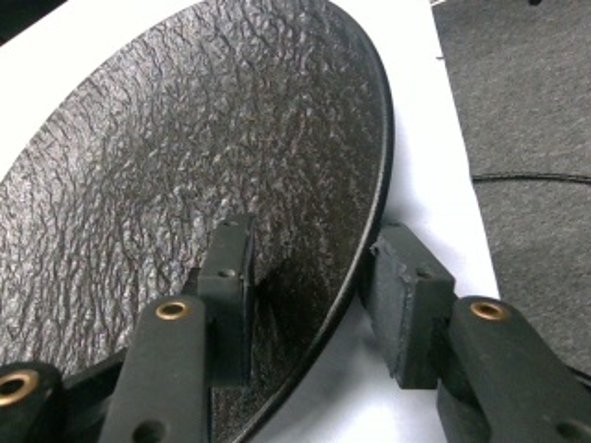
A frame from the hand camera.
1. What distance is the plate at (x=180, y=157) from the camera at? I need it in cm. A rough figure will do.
17 centimeters
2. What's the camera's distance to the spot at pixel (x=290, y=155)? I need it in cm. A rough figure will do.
12 centimeters
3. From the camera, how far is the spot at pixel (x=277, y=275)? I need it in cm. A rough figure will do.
10 centimeters
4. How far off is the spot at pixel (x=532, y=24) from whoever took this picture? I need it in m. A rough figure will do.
0.91 meters
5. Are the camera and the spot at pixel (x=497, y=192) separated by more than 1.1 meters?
Nope
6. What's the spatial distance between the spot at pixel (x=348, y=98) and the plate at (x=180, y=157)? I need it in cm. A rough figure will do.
9 centimeters
